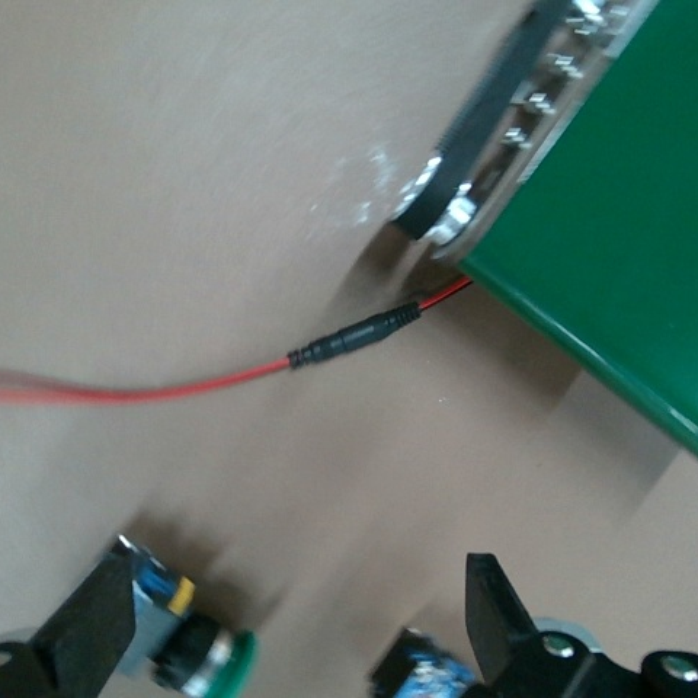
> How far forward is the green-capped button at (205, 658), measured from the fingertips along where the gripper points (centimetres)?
Around 5.7 centimetres to go.
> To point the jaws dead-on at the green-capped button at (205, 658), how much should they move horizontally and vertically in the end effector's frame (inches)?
You'd move 1.7 inches to the left and 2.6 inches down.
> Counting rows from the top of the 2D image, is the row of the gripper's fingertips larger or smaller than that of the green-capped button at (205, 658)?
The row number is smaller for the gripper's fingertips.
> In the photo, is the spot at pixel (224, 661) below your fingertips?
Yes.
